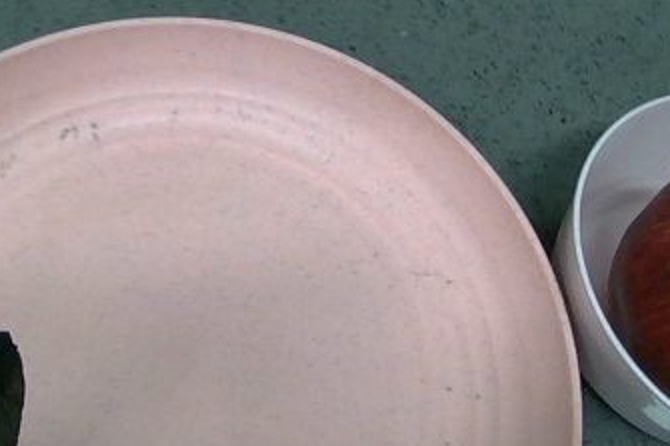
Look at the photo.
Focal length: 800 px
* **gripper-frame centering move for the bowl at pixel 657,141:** 11.6 cm to the right; 4.1 cm down
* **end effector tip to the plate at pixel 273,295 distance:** 15.0 cm
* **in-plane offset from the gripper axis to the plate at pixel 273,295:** 1.1 cm to the left; 7.8 cm down
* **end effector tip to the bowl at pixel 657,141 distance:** 20.4 cm
